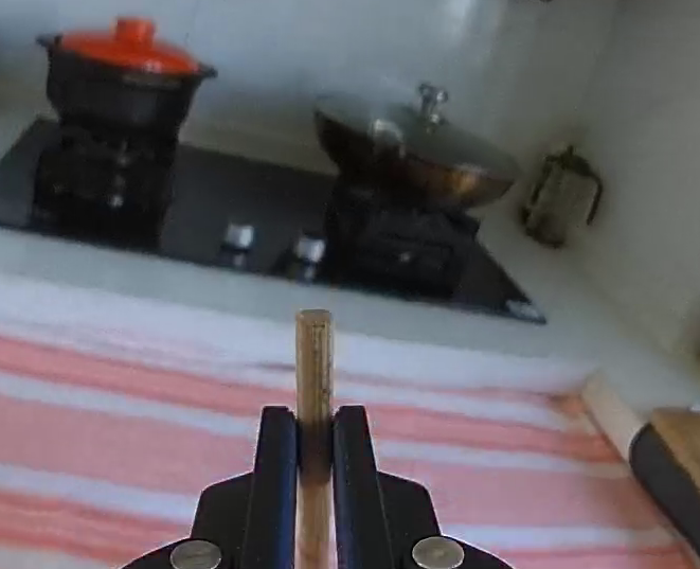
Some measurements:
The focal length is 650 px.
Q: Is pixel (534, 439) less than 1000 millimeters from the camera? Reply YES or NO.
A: YES
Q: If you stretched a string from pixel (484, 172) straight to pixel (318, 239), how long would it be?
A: Roughly 241 millimeters.
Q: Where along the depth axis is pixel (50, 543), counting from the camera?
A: About 389 millimeters from the camera.
